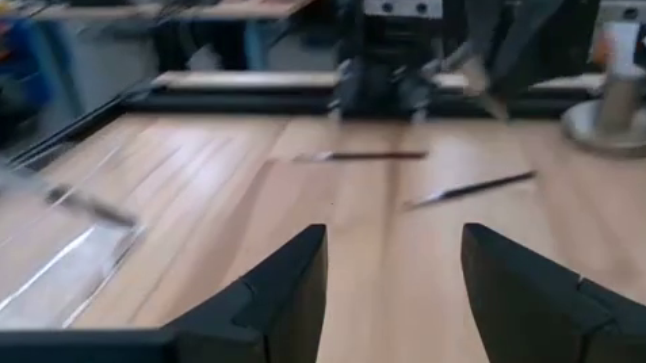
Operator: How much farther from the viewer is the surface at (476, 115) than the surface at (159, 241)?
[1] 10.0 inches
[2] 6.2 inches
Robot: 2
Operator: is the surface at (358, 245) more distant from the lens than the surface at (486, 141)
[1] No
[2] Yes
Robot: 1
Operator: Estimate depth: the surface at (354, 175).
[1] 17.2 inches
[2] 5.7 inches
[3] 29.9 inches
[4] 9.9 inches
Robot: 1
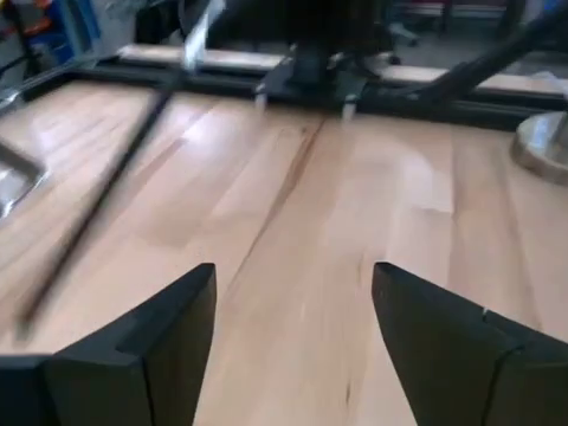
Operator: is the surface at (266, 249) more distant from the lens than the surface at (392, 192)
[1] Yes
[2] No
Robot: 2
Operator: Estimate depth: the surface at (484, 163).
[1] 14.3 inches
[2] 7.1 inches
Robot: 1
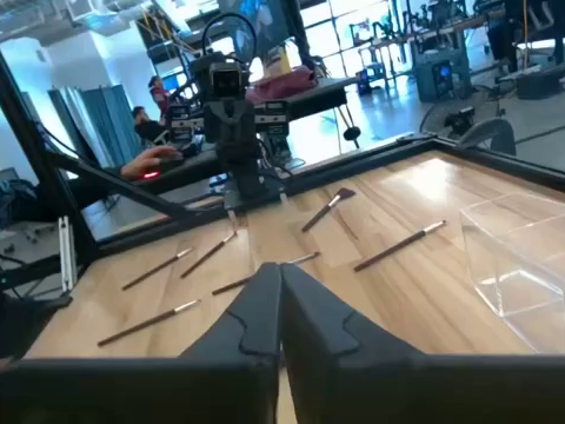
Operator: is the surface at (159, 180) more distant from the lens than the surface at (478, 127)
[1] No
[2] Yes
Robot: 2
Operator: Estimate depth: the surface at (170, 197).
[1] 5.8 inches
[2] 22.1 inches
[3] 11.3 inches
[4] 43.0 inches
Robot: 4
